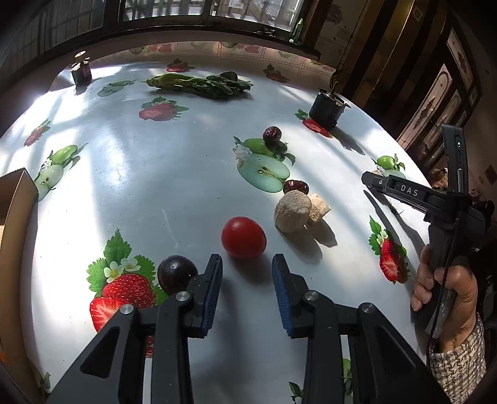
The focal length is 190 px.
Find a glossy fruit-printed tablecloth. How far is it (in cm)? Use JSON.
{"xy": [148, 186], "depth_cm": 15.6}
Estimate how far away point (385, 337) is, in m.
0.046
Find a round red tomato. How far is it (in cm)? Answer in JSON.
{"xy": [243, 237], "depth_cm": 12.1}
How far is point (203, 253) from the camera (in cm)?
13.5
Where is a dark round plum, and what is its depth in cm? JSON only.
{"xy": [176, 273], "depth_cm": 10.4}
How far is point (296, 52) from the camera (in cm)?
88.4
